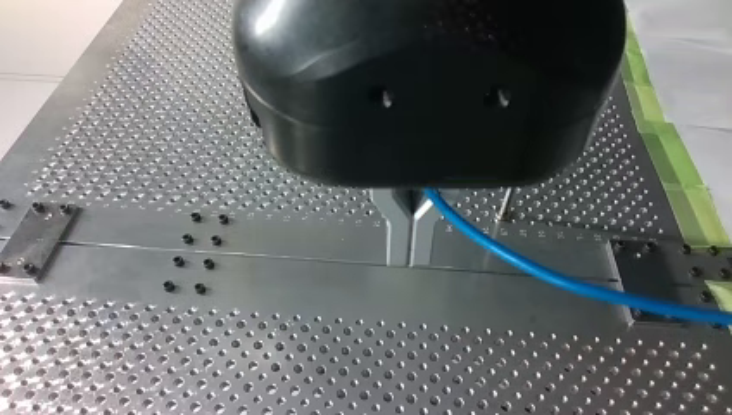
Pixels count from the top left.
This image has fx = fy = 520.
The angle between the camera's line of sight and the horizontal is 47°.
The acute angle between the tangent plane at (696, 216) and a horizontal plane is 0°.
